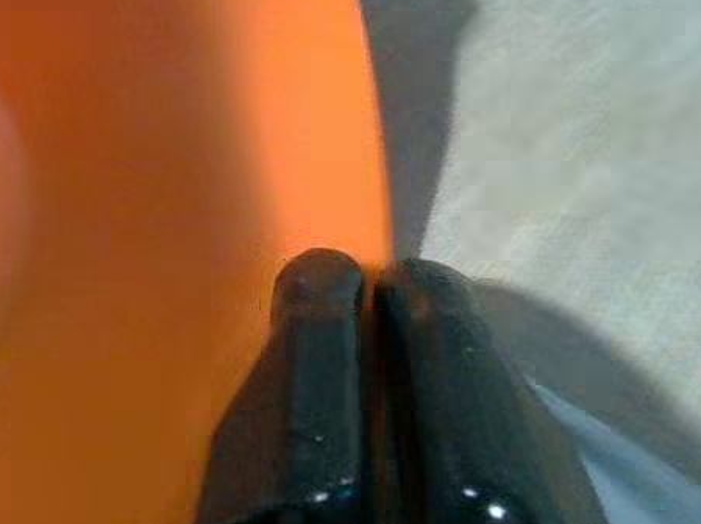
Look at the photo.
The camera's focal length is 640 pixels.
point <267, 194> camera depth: 121 mm
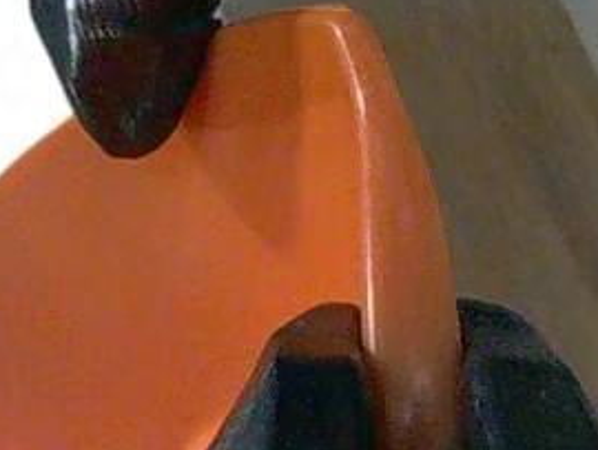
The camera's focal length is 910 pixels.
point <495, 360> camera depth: 73 mm
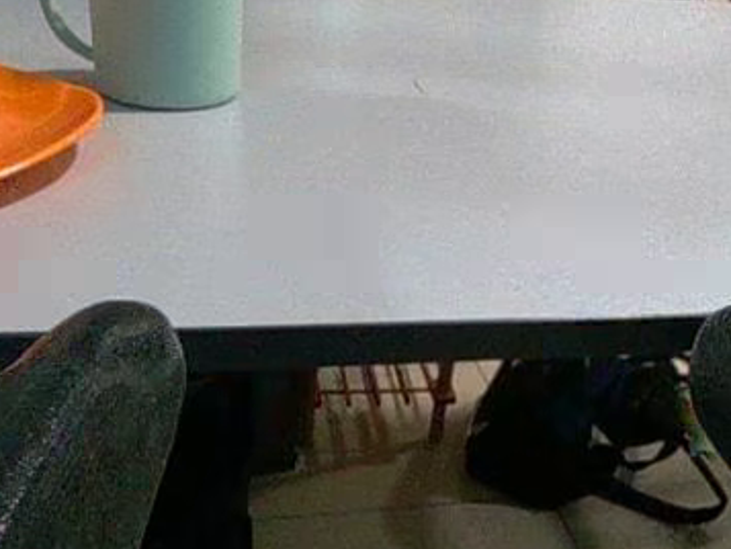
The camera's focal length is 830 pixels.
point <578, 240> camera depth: 330 mm
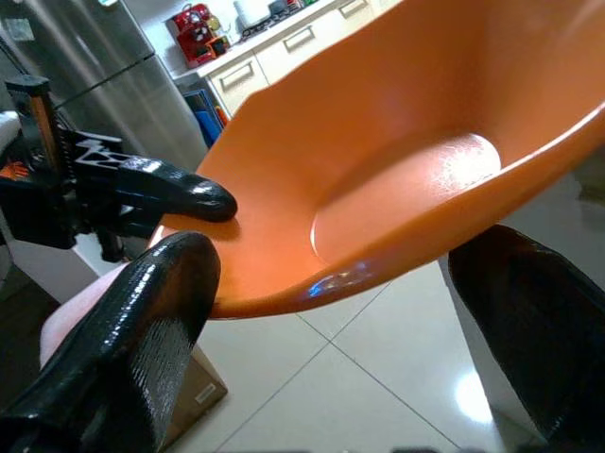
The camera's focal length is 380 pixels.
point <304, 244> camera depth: 180 mm
